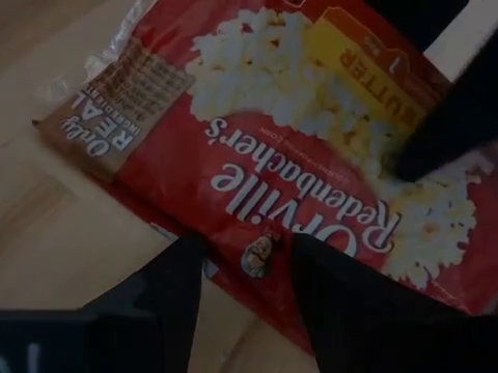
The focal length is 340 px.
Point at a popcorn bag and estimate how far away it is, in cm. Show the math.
Location: (244, 120)
Opposite edges: (213, 280), (410, 45)
Span in pixels = sqrt((410 - 213)**2 + (280 - 45)**2) = 307 px
True span ~ 9.9 cm
Distance from the camera = focal length * true span / span in pixels = 340 * 9.9 / 307 = 11.0 cm
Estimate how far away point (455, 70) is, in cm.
17.6
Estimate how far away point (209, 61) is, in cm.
10.9
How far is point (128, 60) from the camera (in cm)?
10.6
